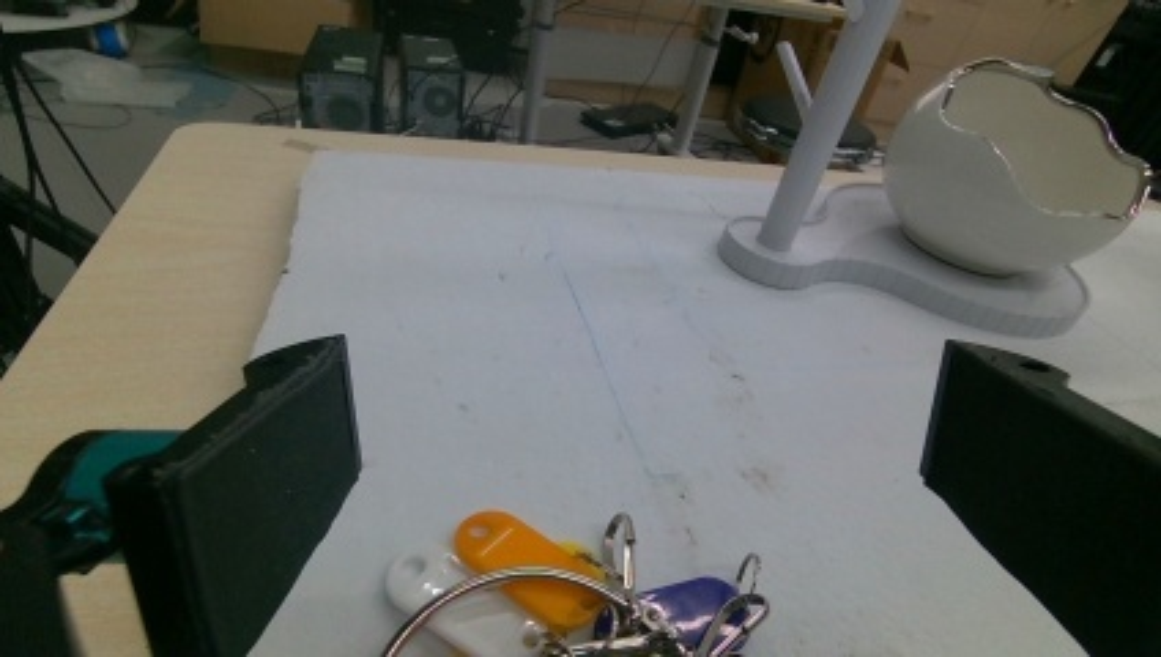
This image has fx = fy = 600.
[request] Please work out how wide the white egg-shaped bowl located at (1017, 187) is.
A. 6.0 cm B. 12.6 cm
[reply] B. 12.6 cm
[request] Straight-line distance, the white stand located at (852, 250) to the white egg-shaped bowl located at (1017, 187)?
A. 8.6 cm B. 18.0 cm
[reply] A. 8.6 cm
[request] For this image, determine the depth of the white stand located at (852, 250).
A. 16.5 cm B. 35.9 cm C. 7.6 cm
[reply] B. 35.9 cm
